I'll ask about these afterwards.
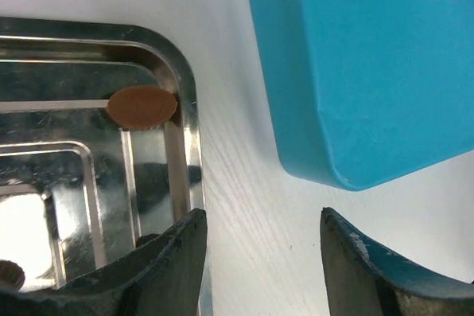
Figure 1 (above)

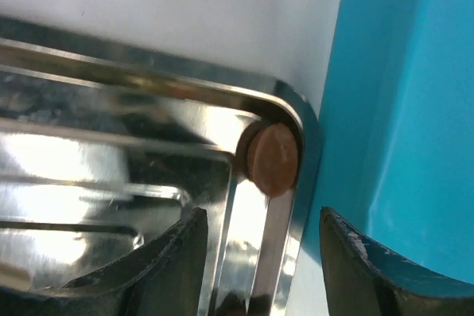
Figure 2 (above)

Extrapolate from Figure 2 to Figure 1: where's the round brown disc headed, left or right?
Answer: left
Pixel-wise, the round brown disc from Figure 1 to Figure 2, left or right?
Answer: right
